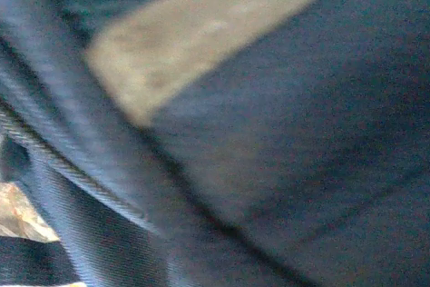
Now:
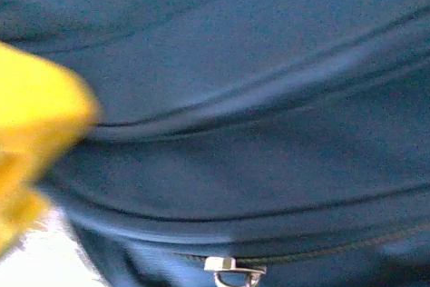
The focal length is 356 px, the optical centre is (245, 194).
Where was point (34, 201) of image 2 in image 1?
moved
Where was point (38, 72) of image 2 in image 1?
moved
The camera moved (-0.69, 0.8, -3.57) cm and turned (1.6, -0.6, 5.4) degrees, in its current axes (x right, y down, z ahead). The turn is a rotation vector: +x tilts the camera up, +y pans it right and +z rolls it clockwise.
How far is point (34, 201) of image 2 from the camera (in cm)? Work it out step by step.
Match in image 1: it moved, so can't triangulate
Estimated depth ≈ 9.7 cm
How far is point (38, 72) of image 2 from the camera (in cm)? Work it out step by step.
Match in image 1: it moved, so can't triangulate
Estimated depth ≈ 8.8 cm
